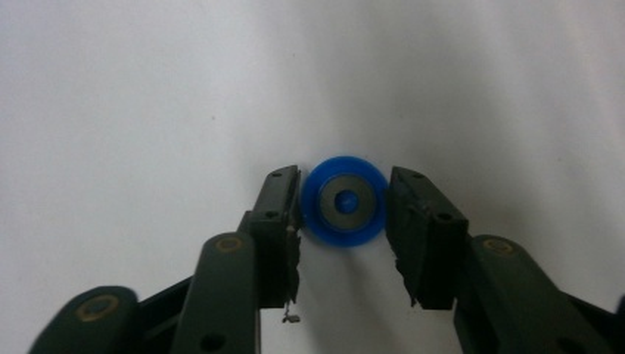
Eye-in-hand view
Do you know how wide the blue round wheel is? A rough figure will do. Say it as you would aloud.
one inch
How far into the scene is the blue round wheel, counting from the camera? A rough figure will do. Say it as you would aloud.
three inches
